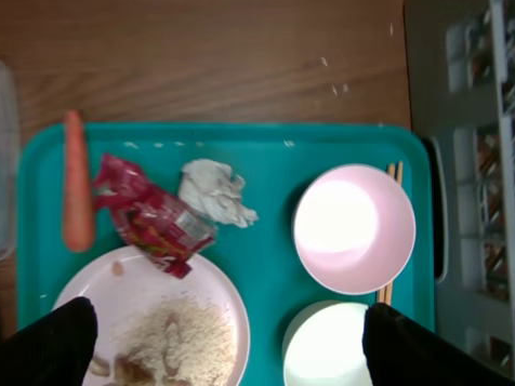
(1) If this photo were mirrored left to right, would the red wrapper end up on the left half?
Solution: no
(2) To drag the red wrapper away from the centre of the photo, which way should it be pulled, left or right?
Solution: left
